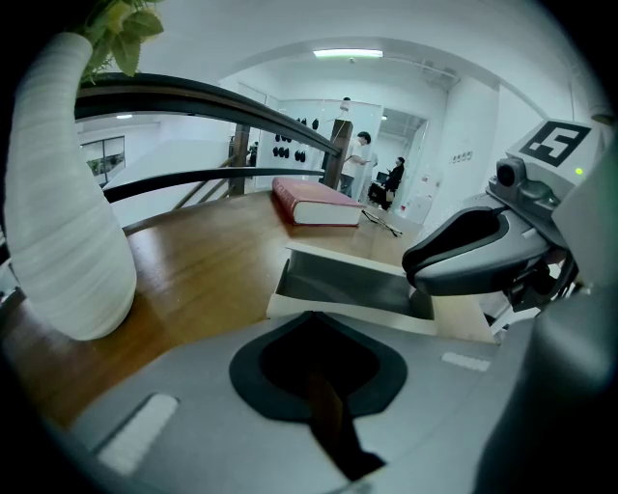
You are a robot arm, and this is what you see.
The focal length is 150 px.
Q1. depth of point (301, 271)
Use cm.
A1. Approximately 15.8 centimeters.

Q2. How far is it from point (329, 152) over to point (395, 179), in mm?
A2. I get 3233 millimeters.

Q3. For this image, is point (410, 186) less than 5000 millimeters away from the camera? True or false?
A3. True

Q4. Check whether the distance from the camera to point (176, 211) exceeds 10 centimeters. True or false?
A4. True

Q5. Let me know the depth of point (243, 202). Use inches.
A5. Its depth is about 12.9 inches.

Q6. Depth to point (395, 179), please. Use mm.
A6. Depth: 3291 millimeters.

